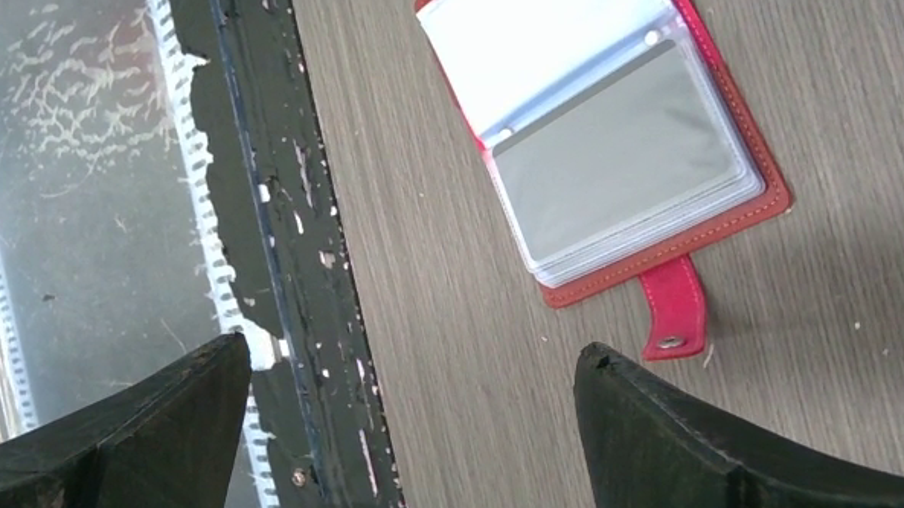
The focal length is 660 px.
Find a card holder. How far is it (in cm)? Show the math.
Pixel: (625, 153)
Endpoints: (475, 138), (707, 34)
Size in pixels = √((707 − 475)² + (138 − 34)²) = 254 px
Actual size ≈ 9.9 cm
Distance = focal length × actual size / size in pixels = 660 × 9.9 / 254 = 25.7 cm
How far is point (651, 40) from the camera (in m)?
0.24
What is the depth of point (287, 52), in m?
0.37
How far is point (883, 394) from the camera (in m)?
0.22
